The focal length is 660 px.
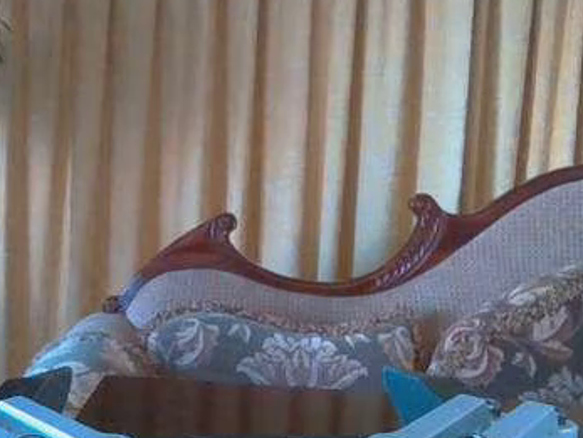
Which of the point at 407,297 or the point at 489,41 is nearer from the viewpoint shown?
the point at 407,297

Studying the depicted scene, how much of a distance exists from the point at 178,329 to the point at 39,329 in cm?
103.5

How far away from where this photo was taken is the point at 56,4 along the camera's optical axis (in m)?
2.296

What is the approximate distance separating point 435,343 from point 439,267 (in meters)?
0.247

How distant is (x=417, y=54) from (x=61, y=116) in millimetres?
1295

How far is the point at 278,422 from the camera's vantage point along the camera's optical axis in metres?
0.638

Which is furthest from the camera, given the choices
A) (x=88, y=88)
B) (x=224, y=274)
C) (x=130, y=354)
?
(x=88, y=88)

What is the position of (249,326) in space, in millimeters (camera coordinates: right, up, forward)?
(-109, -271, 1669)

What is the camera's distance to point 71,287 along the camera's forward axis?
239.6 centimetres

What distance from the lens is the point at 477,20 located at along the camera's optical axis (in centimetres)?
243.1

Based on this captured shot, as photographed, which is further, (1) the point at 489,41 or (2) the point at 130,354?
(1) the point at 489,41

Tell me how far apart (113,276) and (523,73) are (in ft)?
5.405

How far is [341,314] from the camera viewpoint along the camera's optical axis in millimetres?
1827

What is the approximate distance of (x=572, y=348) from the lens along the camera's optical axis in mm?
1679

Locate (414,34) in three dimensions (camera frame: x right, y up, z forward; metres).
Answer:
(0.422, 0.649, 2.408)

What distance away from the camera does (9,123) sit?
2317 mm

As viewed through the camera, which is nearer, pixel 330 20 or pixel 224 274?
pixel 224 274

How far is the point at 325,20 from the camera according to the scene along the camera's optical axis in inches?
93.69

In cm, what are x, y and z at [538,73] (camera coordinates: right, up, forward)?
(86.7, 52.1, 249.9)

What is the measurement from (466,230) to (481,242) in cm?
5.4

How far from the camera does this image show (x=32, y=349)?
239.4cm

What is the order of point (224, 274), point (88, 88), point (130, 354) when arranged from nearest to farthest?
point (130, 354) < point (224, 274) < point (88, 88)

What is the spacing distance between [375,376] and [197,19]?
1.407 metres
